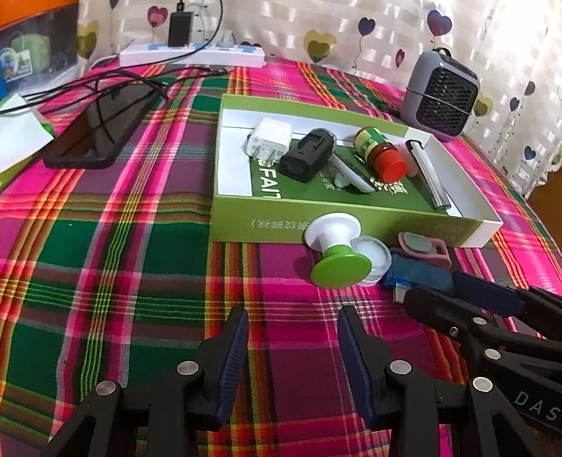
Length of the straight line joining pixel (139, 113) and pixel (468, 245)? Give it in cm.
roughly 33.3 cm
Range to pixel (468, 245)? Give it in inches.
roughly 8.2 in
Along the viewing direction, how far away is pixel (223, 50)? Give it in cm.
roughly 39.8 cm
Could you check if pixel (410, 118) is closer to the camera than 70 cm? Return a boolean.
true
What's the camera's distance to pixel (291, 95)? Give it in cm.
roughly 34.3 cm
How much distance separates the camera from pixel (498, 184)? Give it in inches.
roughly 13.8 in
